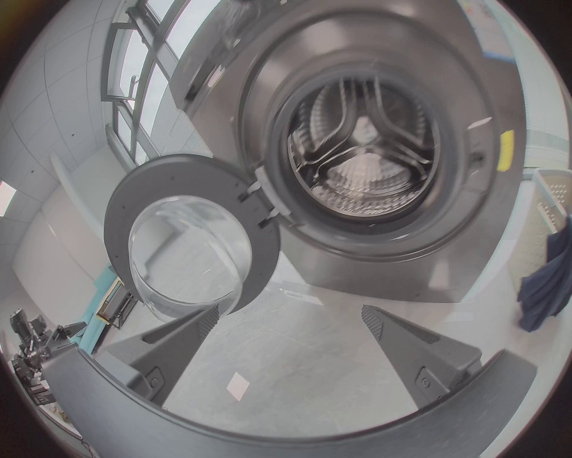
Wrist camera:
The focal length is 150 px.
[request] Please tell me the depth of the drum at (363, 155) as seen from the camera.
[reply] ~44.5 centimeters
[request] Give me the depth of point (340, 209).
[reply] ~37.8 centimeters
[request] Distance of point (330, 134) from the lens?
[reply] ~44.9 centimeters
